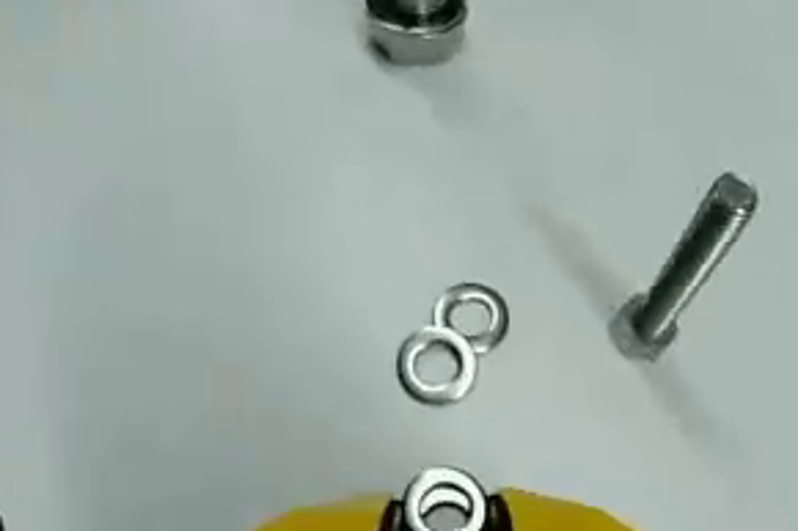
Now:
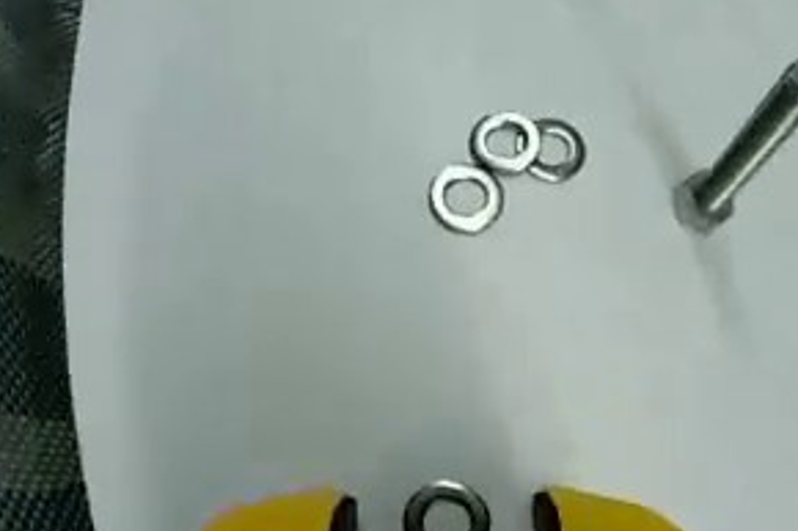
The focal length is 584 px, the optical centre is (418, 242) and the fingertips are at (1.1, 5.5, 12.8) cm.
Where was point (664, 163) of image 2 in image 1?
[595, 297]
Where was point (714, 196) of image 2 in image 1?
[655, 324]
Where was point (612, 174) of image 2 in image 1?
[548, 325]
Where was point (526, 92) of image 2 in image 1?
[432, 255]
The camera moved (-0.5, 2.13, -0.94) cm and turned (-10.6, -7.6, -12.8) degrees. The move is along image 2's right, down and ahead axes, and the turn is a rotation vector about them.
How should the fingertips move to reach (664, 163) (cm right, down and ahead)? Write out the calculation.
In image 1: (595, 297)
Lens distortion: too large to triangulate
Estimated depth ≈ 15.6 cm
Right of the camera ≈ 7.0 cm
Down from the camera ≈ -2.2 cm
From the fingertips = (right, down, depth) − fingertips = (7.0, -2.2, 15.6) − (1.1, 5.5, 12.8) = (5.9, -7.7, 2.8) cm
Would closing now pinch that exact spot? no
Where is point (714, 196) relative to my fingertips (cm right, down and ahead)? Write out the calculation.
In image 1: (655, 324)
Lens distortion: too large to triangulate
Estimated depth ≈ 13.9 cm
Right of the camera ≈ 7.7 cm
Down from the camera ≈ -1.2 cm
From the fingertips = (right, down, depth) − fingertips = (7.7, -1.2, 13.9) − (1.1, 5.5, 12.8) = (6.6, -6.7, 1.1) cm
Would closing now pinch that exact spot? no
